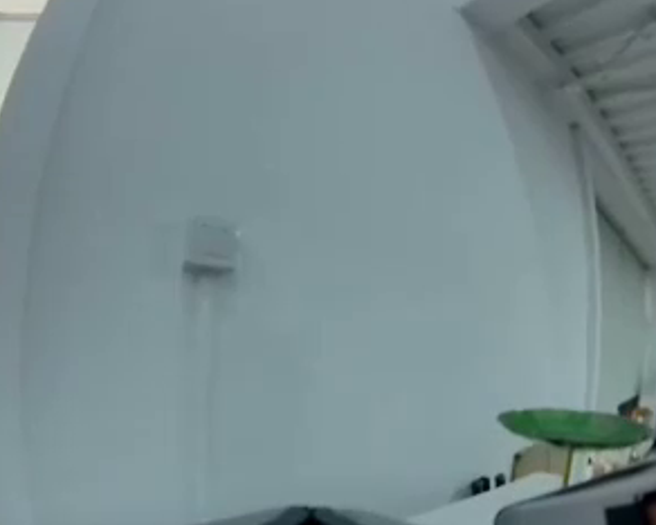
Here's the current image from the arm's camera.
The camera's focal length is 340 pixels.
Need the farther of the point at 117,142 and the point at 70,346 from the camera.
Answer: The point at 117,142.
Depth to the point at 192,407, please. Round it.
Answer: 48 centimeters.
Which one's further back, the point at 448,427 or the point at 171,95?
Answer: The point at 448,427.
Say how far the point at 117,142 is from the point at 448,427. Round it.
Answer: 97 centimeters.
